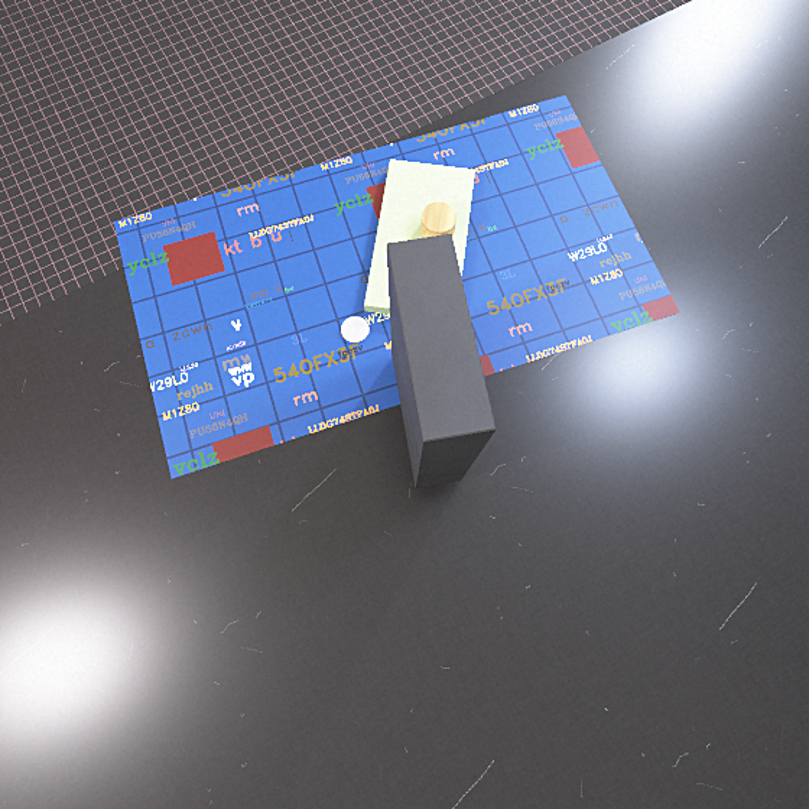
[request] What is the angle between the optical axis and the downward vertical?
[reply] 16 deg
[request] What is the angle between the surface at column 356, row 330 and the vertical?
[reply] 90 deg
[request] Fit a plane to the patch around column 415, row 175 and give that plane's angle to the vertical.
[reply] 90 deg
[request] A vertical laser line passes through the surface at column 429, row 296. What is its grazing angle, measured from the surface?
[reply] 90 deg
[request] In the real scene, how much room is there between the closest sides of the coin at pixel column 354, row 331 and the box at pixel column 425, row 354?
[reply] 2.9 cm
